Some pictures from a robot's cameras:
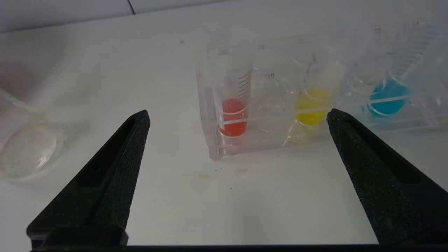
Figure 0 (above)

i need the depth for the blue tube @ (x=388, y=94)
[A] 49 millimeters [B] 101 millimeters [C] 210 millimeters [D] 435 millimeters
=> C
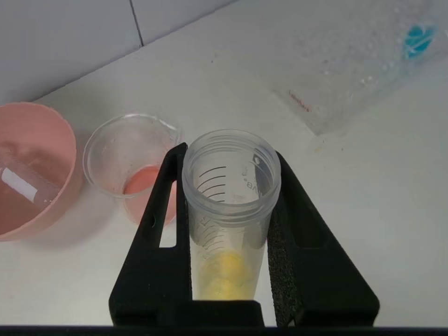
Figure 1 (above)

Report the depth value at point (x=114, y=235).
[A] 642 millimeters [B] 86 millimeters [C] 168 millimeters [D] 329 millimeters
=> D
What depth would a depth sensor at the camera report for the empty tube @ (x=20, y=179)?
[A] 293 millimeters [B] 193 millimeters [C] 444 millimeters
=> A
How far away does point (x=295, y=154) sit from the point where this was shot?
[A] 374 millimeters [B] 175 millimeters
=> A
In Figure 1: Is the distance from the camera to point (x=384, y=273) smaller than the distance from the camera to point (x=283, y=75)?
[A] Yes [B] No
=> A
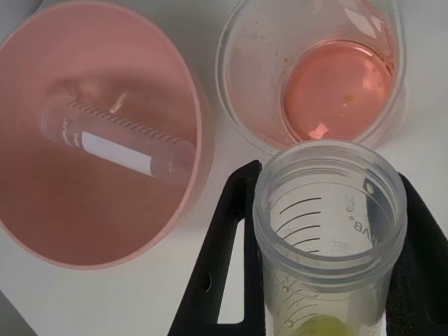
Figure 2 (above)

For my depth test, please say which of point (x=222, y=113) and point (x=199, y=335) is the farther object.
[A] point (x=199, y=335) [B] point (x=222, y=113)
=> B
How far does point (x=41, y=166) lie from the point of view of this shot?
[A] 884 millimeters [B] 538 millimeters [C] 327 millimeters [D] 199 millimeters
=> C
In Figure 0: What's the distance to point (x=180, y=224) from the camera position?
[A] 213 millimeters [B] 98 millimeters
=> A
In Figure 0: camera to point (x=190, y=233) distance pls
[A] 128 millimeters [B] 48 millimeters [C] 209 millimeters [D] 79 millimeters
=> C
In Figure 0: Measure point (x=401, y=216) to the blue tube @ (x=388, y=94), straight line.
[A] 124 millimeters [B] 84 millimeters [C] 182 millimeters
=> C
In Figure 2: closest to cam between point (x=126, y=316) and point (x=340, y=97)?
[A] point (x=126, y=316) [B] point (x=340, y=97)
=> B
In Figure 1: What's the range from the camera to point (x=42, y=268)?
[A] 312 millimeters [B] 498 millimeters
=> A
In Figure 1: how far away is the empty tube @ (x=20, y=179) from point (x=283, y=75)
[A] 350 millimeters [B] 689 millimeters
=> A
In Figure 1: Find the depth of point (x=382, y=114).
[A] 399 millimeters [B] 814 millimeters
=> A
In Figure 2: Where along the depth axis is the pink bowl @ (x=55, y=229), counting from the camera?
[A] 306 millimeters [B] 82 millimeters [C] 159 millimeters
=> A
